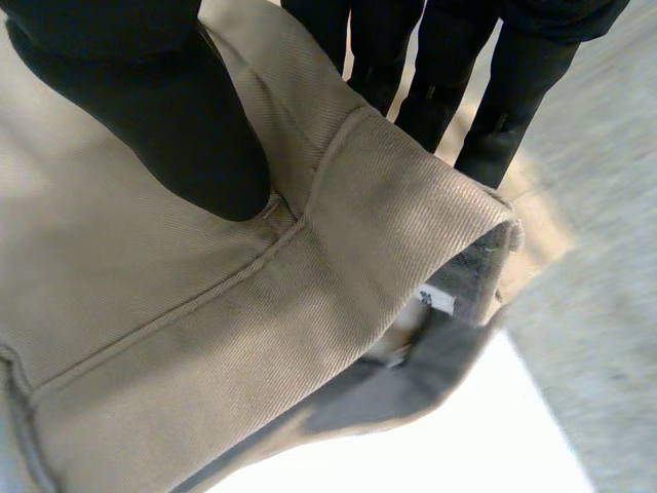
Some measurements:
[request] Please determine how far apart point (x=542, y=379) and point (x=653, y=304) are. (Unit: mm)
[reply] About 179 mm.
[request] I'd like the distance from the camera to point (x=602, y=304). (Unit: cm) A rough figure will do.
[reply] About 56 cm.
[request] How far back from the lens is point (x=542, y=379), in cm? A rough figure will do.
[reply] About 60 cm.
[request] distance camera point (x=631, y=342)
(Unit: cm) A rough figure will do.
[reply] About 54 cm.
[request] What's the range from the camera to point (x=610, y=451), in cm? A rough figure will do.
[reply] About 56 cm.
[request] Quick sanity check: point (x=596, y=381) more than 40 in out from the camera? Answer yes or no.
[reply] No.
